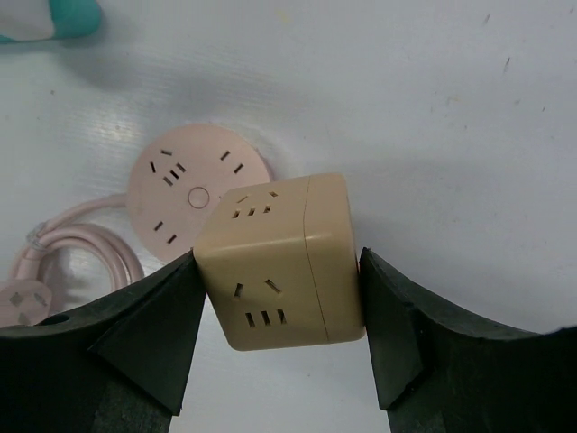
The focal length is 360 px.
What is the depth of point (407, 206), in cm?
26.4
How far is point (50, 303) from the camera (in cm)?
25.8
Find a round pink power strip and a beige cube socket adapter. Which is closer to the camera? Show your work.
Round pink power strip: at (181, 176), depth ≈ 23.9 cm
Beige cube socket adapter: at (275, 254), depth ≈ 12.2 cm
Compare the depths: 12.2 < 23.9
Closer: beige cube socket adapter
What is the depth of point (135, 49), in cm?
26.8
